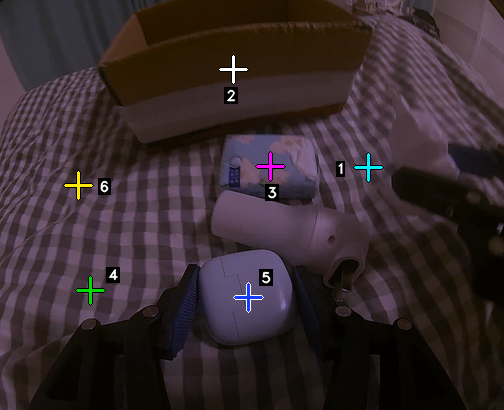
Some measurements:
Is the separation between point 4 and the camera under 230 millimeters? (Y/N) Y
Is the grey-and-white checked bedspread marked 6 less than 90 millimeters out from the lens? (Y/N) N
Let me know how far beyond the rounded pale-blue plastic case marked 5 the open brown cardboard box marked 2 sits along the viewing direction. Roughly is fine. Estimated 39 millimeters.
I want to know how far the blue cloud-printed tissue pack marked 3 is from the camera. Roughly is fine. Roughly 149 millimeters.
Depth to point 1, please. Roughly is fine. I'd estimate 173 millimeters.
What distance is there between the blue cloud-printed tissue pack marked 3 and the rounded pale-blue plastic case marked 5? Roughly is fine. 90 millimeters
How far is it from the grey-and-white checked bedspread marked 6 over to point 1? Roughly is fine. Somewhere around 263 millimeters.
